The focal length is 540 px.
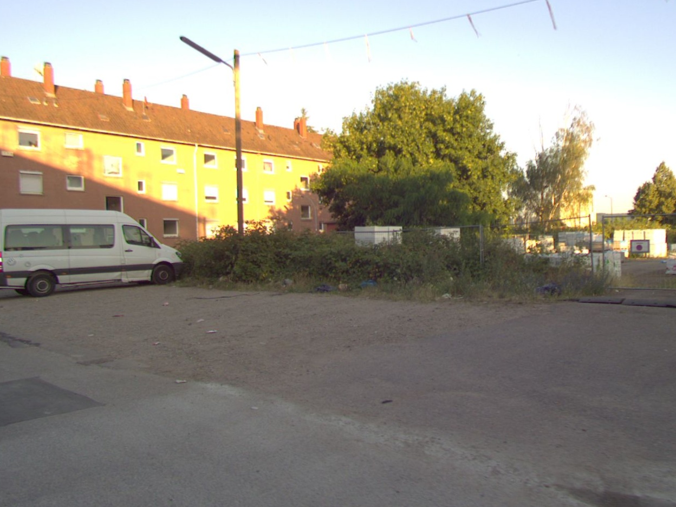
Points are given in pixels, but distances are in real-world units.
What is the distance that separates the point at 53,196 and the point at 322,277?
94.3ft

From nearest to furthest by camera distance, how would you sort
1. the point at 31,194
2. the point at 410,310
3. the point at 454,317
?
the point at 454,317
the point at 410,310
the point at 31,194

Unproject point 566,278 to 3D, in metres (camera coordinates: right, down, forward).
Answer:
(5.75, 0.61, 13.03)

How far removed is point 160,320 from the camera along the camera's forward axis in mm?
11041

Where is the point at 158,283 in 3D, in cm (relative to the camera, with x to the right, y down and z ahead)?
(-621, 101, 1987)

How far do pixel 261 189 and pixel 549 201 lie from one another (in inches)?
1014

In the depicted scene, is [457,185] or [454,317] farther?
[457,185]

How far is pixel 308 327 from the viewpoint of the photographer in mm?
9405

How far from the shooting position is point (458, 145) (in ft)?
98.2

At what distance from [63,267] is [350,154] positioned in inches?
611

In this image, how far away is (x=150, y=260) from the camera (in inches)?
818

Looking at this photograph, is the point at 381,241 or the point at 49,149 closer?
the point at 381,241

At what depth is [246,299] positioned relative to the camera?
45.3 ft

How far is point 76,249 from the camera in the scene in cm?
1892

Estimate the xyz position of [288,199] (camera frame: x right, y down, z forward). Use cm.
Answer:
(-456, -498, 5210)

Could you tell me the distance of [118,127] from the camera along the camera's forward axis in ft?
137

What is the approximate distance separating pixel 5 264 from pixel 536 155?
40.9 meters

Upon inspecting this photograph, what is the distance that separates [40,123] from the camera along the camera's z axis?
37648mm

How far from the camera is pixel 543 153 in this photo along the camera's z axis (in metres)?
46.2

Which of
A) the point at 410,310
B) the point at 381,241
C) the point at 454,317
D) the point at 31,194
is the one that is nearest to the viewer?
the point at 454,317

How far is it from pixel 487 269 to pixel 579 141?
123ft

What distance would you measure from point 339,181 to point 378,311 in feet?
61.7
